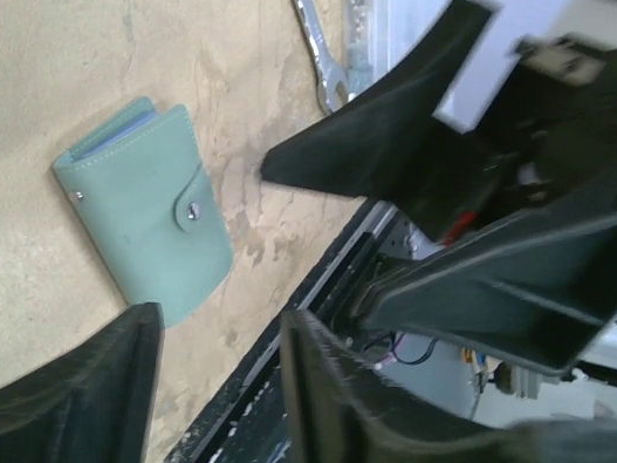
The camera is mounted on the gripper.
> Gripper aimed at the card holder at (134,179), within 0.029 meters? Write 1 for yes and 0 for no.
0
> Along the approach axis only, how far from the fingertips to the card holder? I need it in metres. Leave out the unit.
0.102
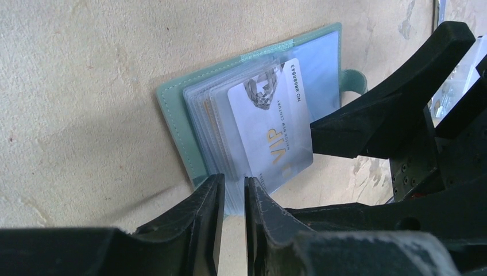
> Gripper aimed at the white VIP card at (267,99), within 0.02 meters? Write 1 for yes and 0 for no.
0
> Along the approach axis only, how far from the fingertips to the card holder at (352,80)? I need it in metres. Leave out the unit.
0.114
